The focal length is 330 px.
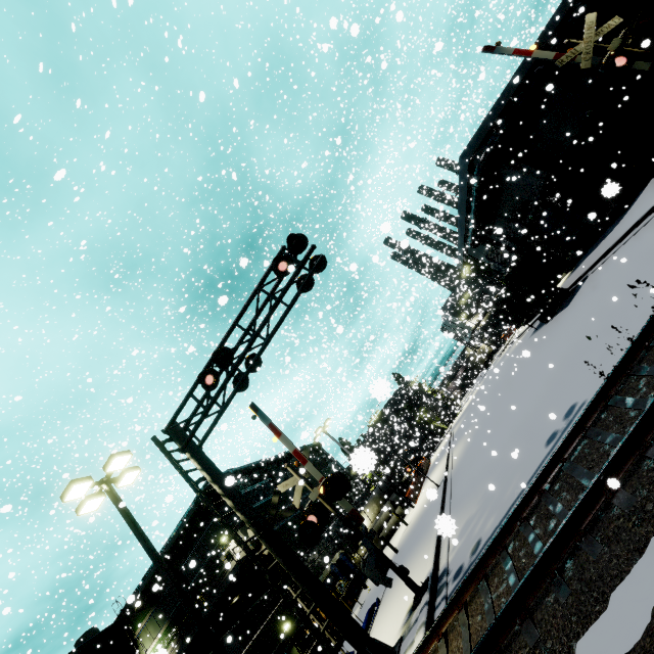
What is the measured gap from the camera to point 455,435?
3819cm

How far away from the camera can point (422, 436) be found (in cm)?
6116

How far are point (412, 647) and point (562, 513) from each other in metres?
4.80

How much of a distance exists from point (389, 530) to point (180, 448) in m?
26.2

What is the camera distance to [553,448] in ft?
25.0

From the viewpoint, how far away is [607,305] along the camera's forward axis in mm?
11219

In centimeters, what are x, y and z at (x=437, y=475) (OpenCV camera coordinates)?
(841, 1128, 2481)

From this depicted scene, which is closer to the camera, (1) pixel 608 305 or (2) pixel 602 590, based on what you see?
(2) pixel 602 590

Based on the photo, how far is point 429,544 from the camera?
39.5 feet

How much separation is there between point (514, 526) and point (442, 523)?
4.71m

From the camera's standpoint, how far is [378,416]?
6650cm

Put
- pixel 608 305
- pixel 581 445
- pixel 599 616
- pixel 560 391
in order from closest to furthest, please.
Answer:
pixel 599 616
pixel 581 445
pixel 560 391
pixel 608 305

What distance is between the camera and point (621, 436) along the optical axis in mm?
4980

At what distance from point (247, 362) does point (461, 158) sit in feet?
71.2

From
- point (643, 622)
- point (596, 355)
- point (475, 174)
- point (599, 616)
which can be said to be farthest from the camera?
point (475, 174)

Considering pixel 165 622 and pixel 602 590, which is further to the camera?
pixel 165 622

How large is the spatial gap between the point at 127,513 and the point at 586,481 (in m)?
12.5

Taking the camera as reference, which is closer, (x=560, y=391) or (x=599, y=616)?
(x=599, y=616)

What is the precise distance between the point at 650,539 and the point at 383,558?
24.5 feet

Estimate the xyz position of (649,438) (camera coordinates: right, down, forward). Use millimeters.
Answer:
(4129, 1433, 4188)

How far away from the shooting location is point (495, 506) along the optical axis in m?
8.84

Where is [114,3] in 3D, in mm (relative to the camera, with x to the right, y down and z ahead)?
(-3055, -4659, 4711)

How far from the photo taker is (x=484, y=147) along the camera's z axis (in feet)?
76.6
